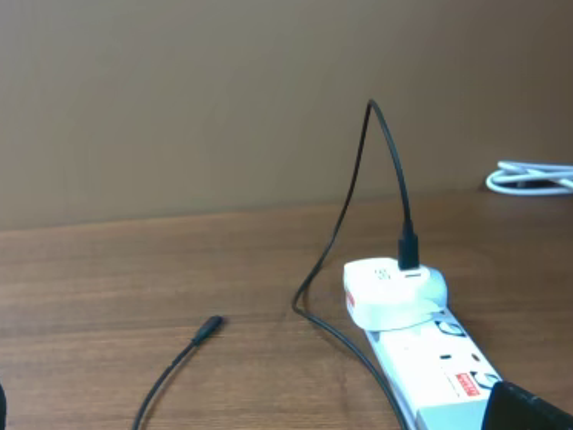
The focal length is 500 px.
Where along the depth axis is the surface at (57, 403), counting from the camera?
13.3 in
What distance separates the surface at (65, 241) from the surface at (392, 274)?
15.6 in
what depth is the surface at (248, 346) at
15.2 in
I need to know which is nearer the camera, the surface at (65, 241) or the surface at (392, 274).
the surface at (392, 274)
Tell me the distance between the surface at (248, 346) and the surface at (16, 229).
15.5 in
